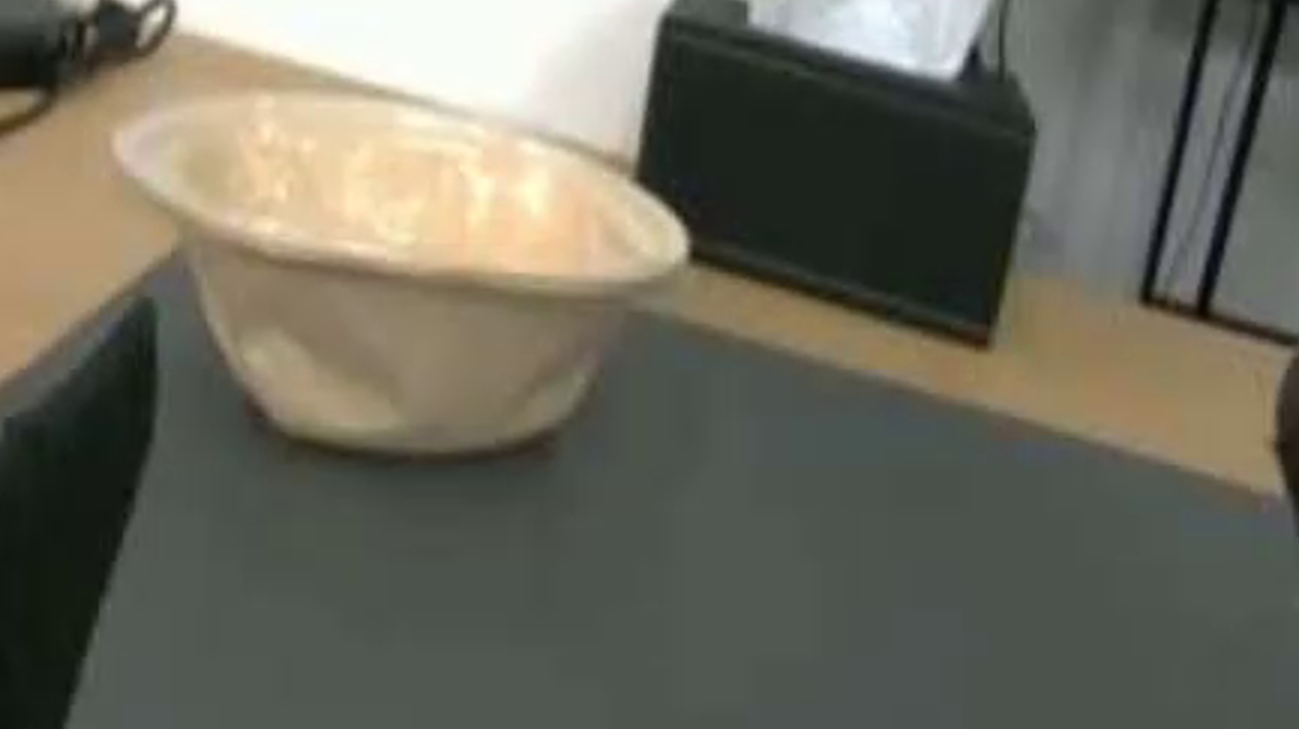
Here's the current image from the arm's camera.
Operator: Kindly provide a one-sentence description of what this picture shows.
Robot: A cream-coloured bowl with a wide rim rests near the edge of a dark grey mat on a light brown table, with a black box holding white tissue-like material behind it and dark gripper parts at the edges of the view.
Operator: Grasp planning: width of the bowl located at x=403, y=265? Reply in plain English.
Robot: In reality, the bowl located at x=403, y=265 is 16.2 centimetres wide.
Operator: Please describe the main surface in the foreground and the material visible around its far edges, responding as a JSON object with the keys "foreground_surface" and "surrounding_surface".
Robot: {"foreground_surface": "flat dark grey mat", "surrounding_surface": "light brown, wood-coloured tabletop"}
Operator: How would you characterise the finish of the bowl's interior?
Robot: The interior of the bowl appears glossy, with bright, warm-toned reflections across it.
